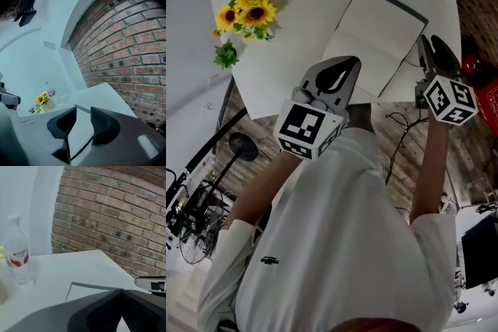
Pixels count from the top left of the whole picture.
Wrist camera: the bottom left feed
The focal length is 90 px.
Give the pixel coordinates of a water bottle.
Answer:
[19,259]

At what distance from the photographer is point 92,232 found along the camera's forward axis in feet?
2.09

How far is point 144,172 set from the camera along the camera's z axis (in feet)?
1.18

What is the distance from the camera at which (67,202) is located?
0.65 m

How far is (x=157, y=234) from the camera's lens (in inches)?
17.59

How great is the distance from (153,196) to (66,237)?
0.67 meters

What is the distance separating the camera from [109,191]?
1.641ft

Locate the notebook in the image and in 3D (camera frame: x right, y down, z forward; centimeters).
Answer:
[90,291], at (1.8, 15.8, 34.0)

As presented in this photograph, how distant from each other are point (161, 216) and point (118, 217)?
28.0 centimetres

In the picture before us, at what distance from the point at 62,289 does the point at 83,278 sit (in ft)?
0.33

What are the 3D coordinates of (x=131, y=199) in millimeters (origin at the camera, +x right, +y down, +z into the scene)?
(265, -303, 456)

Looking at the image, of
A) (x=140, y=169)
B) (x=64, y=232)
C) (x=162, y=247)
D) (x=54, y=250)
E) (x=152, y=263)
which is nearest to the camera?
(x=140, y=169)

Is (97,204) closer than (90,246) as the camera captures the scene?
Yes

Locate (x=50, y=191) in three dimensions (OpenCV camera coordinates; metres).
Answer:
(-0.250, -0.383, 0.620)

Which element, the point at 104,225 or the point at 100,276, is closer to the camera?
the point at 100,276

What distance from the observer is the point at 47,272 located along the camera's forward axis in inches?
15.83

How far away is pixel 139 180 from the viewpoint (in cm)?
39.4

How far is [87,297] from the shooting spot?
0.290 feet

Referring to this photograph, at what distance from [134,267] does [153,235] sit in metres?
0.28
